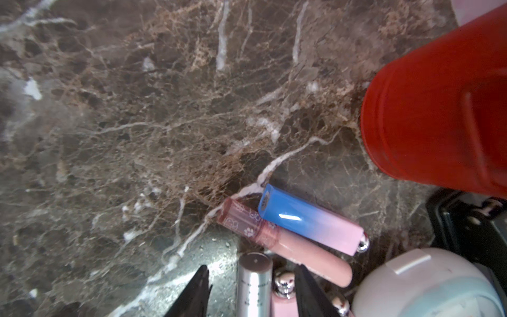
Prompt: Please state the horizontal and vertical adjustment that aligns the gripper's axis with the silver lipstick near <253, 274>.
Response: Right 0.1 cm and down 2.3 cm.

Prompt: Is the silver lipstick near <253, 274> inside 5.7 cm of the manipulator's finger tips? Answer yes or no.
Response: Yes.

